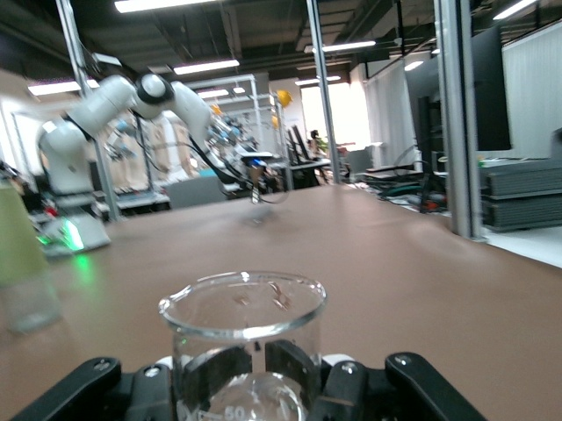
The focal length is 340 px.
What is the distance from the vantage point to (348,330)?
1.312 feet

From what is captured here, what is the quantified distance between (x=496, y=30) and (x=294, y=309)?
3.394 ft

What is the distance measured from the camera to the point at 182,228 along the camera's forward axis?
48.70 inches

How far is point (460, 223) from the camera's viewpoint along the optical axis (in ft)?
2.059

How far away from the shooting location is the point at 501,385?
0.922 feet

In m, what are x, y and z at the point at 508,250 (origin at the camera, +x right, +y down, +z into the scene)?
(0.365, 0.062, 0.545)

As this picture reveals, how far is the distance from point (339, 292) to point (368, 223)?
0.411 metres

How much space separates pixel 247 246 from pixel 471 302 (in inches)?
21.18

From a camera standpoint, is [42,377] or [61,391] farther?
[42,377]

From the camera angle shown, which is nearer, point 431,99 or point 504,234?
point 504,234

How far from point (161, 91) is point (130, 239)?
535mm

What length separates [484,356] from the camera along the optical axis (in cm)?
31.8

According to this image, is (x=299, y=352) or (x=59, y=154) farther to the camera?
(x=59, y=154)

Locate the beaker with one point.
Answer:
(242, 338)

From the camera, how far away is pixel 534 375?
28.6 centimetres

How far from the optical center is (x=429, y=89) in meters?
1.172

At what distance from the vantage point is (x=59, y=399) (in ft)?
0.282

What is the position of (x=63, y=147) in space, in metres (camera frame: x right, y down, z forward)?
(-0.631, -0.185, 0.970)
